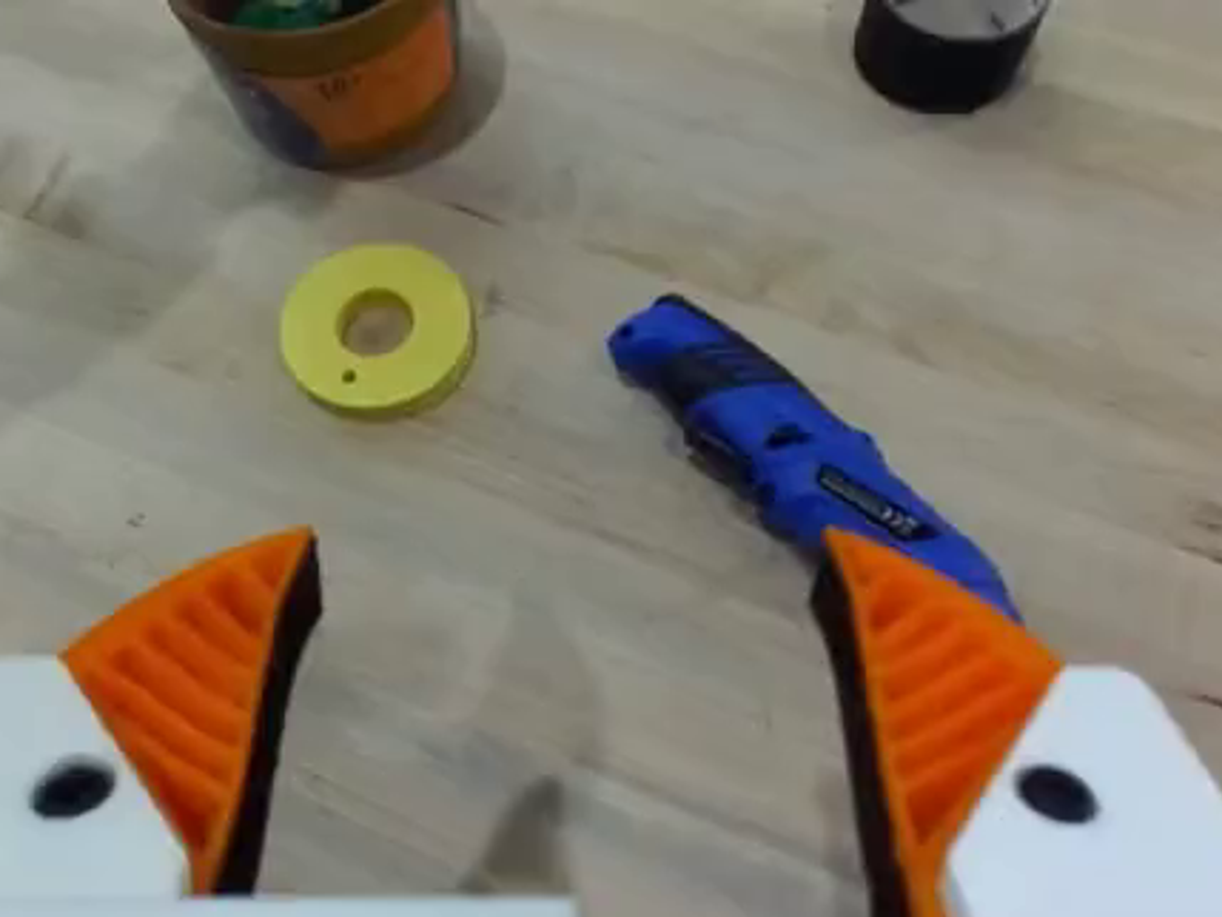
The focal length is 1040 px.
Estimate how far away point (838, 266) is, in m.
0.50
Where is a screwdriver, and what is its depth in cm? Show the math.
Location: (796, 459)
Endpoints: (764, 524), (861, 431)
Span in the image = sqrt((861 - 764)^2 + (524 - 431)^2) = 134 px
True span: about 5.6 cm
Distance = focal length * true span / span in the image = 1040 * 5.6 / 134 = 43.5 cm
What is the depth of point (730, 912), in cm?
39.2
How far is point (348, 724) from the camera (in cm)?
42.7
